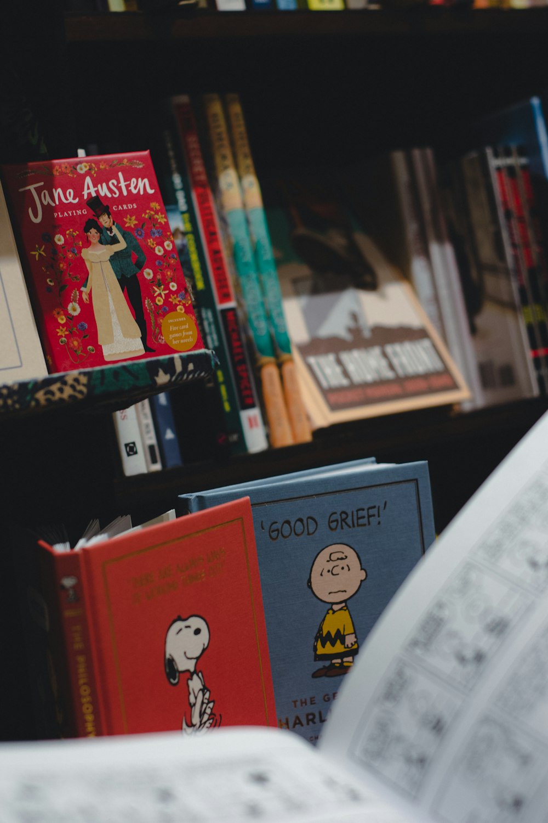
Give an estimate of the overall length of the teal book spine seen at (246, 271). A rough figure will do. Answer: 22 cm
Quick one: depth of the cream book with dark lettering seen at (352, 314)? A rough figure will do. Answer: 79 cm
Which one is more in the foreground, the red hardcover book seen at (156, 629) or the teal book spine seen at (246, 271)? Answer: The red hardcover book
width of the white book spine seen at (447, 274)? A rough figure will do. Answer: 2 cm
